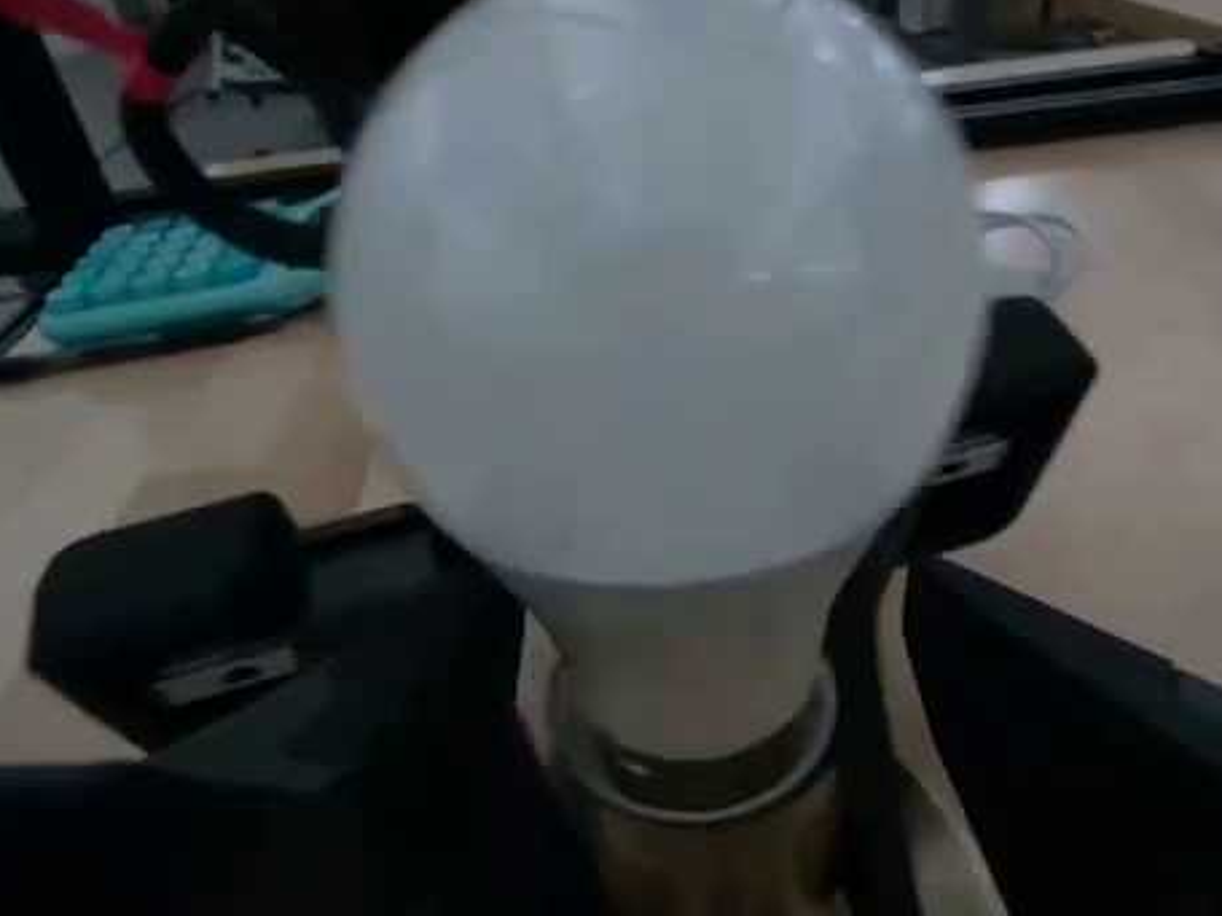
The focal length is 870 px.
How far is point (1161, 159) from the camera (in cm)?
45.1
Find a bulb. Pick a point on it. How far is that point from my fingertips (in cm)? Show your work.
Where the fingertips would meet: at (712, 584), depth ≈ 10.9 cm
Bulb: at (659, 302), depth ≈ 5.9 cm
Forward = object depth - fingertip depth = 5.9 - 10.9 = -5.0 cm
Right of the fingertips ≈ -0.8 cm
Down from the fingertips ≈ -2.8 cm
Distance = sqrt(forward^2 + right^2 + down^2) = sqrt((-5.0)^2 + (-0.8)^2 + (-2.8)^2) = 5.8 cm
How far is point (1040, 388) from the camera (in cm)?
15.9
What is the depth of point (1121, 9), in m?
0.77
